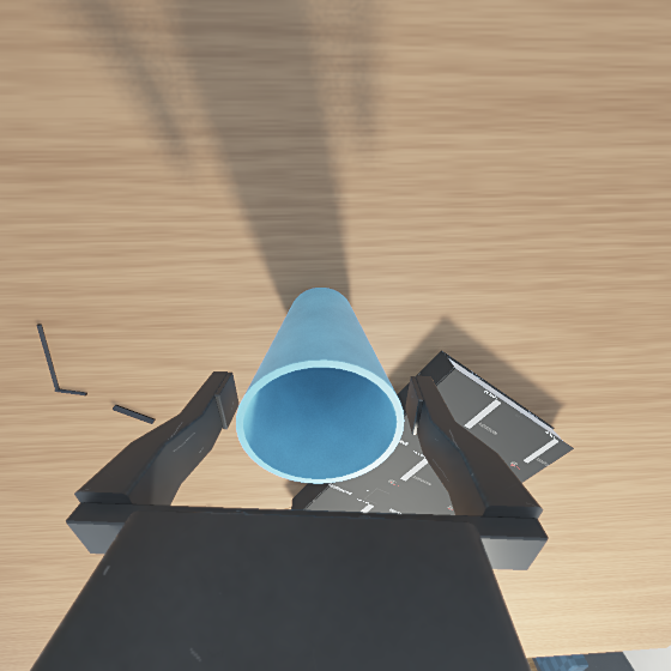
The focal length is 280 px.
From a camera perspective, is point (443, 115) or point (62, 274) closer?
point (443, 115)

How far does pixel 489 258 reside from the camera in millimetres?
203

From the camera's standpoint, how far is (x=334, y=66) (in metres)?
0.150

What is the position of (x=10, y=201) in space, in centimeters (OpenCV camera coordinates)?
(-19.9, -8.2, 17.3)

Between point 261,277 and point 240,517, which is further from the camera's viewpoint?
point 261,277

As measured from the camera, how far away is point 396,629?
0.055 metres

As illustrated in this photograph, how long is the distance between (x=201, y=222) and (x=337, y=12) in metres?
0.131

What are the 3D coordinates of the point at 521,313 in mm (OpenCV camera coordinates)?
(148, -18, 225)

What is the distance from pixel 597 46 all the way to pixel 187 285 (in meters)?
0.278

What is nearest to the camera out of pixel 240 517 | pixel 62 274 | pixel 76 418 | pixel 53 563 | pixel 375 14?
pixel 240 517

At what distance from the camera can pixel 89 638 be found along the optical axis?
0.177 feet

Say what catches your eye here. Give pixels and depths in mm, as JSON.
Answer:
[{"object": "cup", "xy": [322, 402], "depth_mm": 174}, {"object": "book", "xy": [409, 466], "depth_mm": 266}, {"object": "hex key", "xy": [50, 364], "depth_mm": 226}]

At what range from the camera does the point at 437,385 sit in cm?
22.1

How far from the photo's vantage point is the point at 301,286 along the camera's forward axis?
207mm

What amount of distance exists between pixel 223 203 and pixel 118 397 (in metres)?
0.193

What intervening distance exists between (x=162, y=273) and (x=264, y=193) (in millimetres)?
91

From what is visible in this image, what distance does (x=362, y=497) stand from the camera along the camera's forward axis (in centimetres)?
28.5

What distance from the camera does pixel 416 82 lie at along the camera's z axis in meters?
0.155
